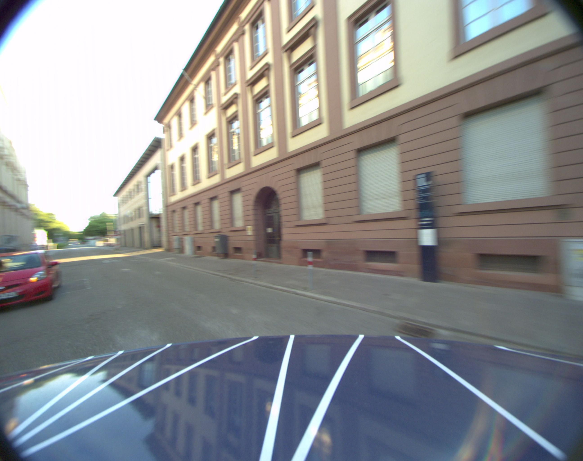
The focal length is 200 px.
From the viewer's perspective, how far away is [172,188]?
1974cm

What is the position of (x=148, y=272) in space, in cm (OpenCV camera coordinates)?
(-737, 202, 1050)

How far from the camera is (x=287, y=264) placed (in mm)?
9244

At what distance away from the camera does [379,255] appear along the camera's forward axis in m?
6.20

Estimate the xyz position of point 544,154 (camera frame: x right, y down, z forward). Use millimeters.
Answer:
(5061, -1564, 4118)

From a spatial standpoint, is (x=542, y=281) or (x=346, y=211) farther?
(x=346, y=211)

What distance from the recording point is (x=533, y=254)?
408 cm

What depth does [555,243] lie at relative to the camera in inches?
155

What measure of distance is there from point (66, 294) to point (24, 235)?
36.8m

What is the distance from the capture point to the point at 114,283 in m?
8.12

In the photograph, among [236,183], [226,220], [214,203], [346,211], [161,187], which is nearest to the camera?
[346,211]

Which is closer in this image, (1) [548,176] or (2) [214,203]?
(1) [548,176]

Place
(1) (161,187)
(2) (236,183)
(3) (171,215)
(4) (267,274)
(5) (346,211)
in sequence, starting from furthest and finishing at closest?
(1) (161,187) → (3) (171,215) → (2) (236,183) → (4) (267,274) → (5) (346,211)

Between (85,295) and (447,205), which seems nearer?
(447,205)

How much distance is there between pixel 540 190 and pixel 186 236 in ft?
63.2

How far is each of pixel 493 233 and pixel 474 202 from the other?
0.83 meters

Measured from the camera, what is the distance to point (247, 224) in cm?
1103

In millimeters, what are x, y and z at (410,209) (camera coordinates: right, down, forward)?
(3209, -643, 5588)

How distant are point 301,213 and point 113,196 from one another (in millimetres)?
56609

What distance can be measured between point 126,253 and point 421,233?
3047cm

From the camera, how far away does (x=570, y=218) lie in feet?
12.5

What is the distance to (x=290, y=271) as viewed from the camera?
27.3ft

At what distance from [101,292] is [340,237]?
8282 millimetres
